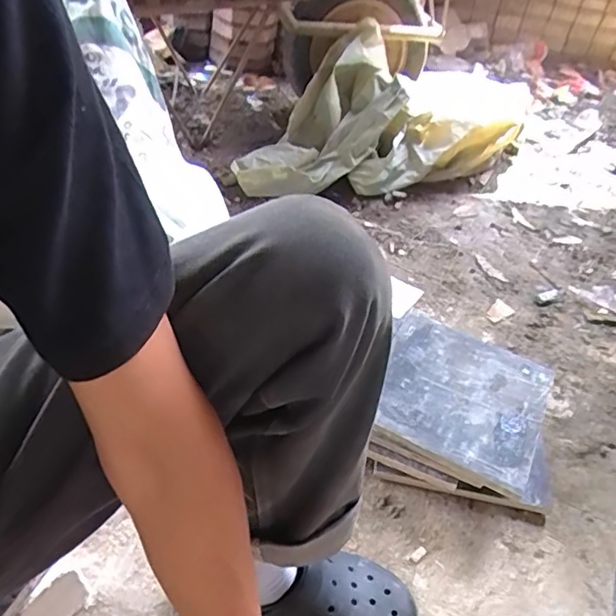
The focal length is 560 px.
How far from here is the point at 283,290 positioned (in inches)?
13.17

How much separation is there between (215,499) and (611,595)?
0.658m

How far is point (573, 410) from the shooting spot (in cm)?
95.8

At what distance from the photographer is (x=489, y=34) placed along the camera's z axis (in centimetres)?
204.4

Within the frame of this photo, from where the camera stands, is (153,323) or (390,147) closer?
(153,323)

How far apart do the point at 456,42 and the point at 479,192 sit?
32.83 inches

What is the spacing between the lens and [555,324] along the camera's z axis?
3.765 feet

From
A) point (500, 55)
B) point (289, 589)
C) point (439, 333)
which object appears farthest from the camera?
point (500, 55)

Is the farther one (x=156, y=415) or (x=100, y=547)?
(x=100, y=547)

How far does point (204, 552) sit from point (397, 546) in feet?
1.521

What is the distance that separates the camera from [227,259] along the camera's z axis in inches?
13.81

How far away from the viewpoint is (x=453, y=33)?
6.764 ft

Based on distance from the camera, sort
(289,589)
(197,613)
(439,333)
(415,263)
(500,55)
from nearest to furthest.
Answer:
(197,613) → (289,589) → (439,333) → (415,263) → (500,55)

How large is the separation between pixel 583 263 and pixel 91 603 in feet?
3.981

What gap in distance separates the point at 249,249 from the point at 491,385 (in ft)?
2.041

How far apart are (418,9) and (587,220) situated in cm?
71.4

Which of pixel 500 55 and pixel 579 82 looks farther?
pixel 579 82

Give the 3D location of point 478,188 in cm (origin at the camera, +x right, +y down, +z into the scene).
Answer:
(45.7, -32.0, 148.7)

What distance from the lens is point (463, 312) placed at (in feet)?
3.642

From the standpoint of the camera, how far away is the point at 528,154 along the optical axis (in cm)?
162.9

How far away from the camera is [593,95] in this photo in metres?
2.267

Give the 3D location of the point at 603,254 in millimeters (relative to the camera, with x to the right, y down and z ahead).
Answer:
(734, -133, 1381)

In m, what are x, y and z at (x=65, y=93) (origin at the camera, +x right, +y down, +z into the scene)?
(-0.100, -0.088, 0.228)
